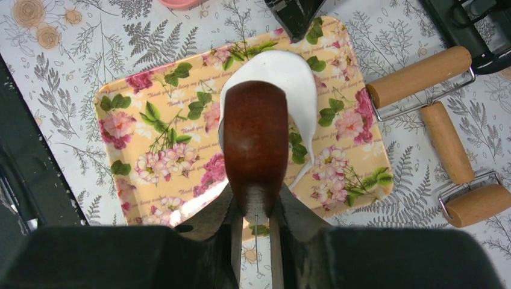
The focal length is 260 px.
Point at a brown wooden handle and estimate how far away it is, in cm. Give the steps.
Position in the image: (444, 65)
Edges: (372, 96), (469, 54)
Apparent size = sqrt((469 - 372)^2 + (96 - 54)^2) = 106 px
Real size ≈ 10.8 cm
Depth = focal length * real size / apparent size = 260 * 10.8 / 106 = 26.5 cm
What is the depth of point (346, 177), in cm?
29.4
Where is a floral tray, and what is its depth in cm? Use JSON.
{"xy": [158, 105], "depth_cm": 30.3}
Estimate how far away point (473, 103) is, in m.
0.296
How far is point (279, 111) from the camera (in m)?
0.063
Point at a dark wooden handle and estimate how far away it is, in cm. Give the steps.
Position in the image: (256, 136)
Edges: (223, 150), (287, 150)
Apparent size = 287 - 223 = 64 px
Real size ≈ 1.6 cm
Depth = focal length * real size / apparent size = 260 * 1.6 / 64 = 6.5 cm
